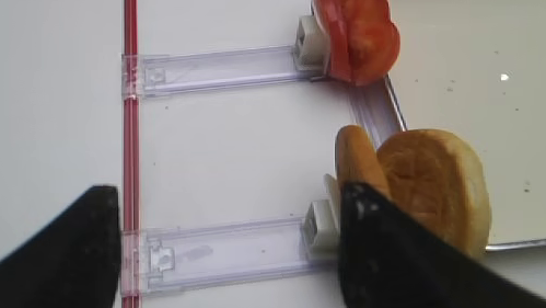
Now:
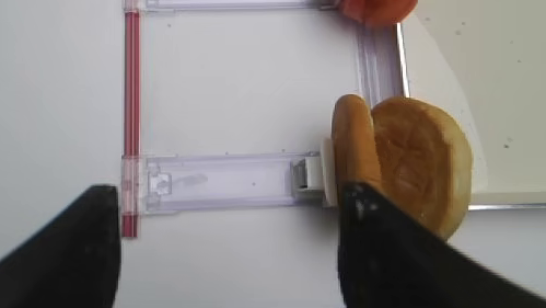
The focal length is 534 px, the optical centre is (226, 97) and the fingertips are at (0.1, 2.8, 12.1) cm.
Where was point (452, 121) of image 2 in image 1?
[452, 135]
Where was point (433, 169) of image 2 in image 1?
[445, 185]
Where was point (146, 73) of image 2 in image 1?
[145, 152]
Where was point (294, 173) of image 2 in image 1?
[305, 232]
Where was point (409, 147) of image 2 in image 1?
[417, 174]
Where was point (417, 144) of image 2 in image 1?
[424, 167]
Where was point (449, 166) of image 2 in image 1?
[459, 175]
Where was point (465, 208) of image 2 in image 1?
[488, 219]
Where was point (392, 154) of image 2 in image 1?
[402, 188]
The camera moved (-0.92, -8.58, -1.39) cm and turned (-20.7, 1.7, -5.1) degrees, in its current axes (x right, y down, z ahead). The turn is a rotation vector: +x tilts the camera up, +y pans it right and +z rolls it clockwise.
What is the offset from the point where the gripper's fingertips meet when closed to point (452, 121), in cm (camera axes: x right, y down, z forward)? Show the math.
Match in image 1: (452, 135)
Lens distortion: small
Corrected for the turn = (452, 135) rotated by (20.7, -1.7, 5.1) degrees = (445, -41)
Disparity in y = -41 - 121 = -162 px
Pixels from centre = -41 - 97 = -138 px
Depth = (focal length * move down - pixels from centre * move ahead) / disparity = (534 * (-8.58) - (-138) * (-1.39)) / (-162) = (-4581.72 - 191.82) / (-162) = -4773.54 / (-162) = 29.5 cm
Right of the camera = (x - centre x) * depth / focal length = (452 - 226) * 29.5 / 534 = 12.5 cm
Down from the camera = (y - centre y) * depth / focal length = (121 - 97) * 29.5 / 534 = 1.3 cm
Offset = (right, down, depth) - fingertips = (12.5, 1.3, 29.5) - (0.1, 2.8, 12.1) = (12.4, -1.5, 17.4) cm
Between the fingers? no
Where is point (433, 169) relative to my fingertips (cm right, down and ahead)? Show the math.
Match in image 1: (445, 185)
Lens distortion: small
Corrected for the turn = (445, 185) rotated by (20.7, -1.7, 5.1) degrees = (427, 9)
Disparity in y = 9 - 169 = -160 px
Pixels from centre = 9 - 97 = -88 px
Depth = (focal length * move down - pixels from centre * move ahead) / disparity = (534 * (-8.58) - (-88) * (-1.39)) / (-160) = (-4581.72 - 122.32) / (-160) = -4704.04 / (-160) = 29.4 cm
Right of the camera = (x - centre x) * depth / focal length = (433 - 226) * 29.4 / 534 = 11.4 cm
Down from the camera = (y - centre y) * depth / focal length = (169 - 97) * 29.4 / 534 = 4.0 cm
Offset = (right, down, depth) - fingertips = (11.4, 4.0, 29.4) - (0.1, 2.8, 12.1) = (11.3, 1.2, 17.3) cm
Between the fingers? no
